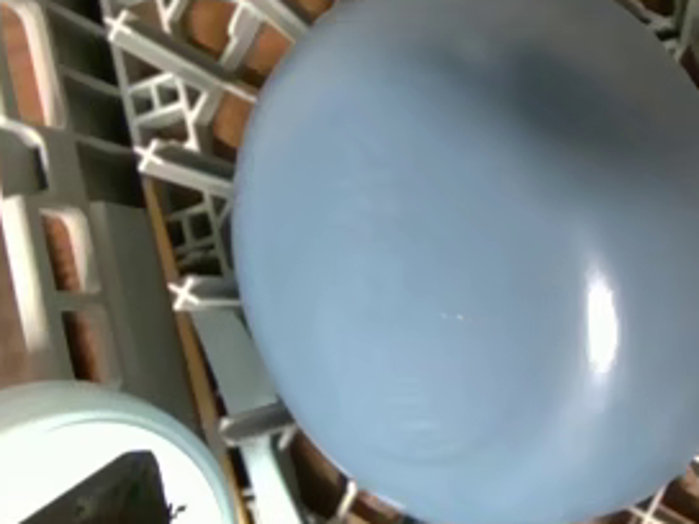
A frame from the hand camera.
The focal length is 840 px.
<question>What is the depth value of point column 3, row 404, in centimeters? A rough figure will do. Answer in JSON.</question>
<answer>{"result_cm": 29}</answer>
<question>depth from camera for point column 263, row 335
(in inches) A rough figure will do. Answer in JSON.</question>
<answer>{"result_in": 12}</answer>
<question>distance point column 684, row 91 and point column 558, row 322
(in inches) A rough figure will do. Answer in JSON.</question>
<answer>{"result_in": 3}</answer>
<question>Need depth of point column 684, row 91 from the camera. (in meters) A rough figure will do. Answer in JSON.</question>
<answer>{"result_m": 0.22}</answer>
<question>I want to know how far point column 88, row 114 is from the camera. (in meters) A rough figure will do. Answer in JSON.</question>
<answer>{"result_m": 0.39}</answer>
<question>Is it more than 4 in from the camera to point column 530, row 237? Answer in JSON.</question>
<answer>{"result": true}</answer>
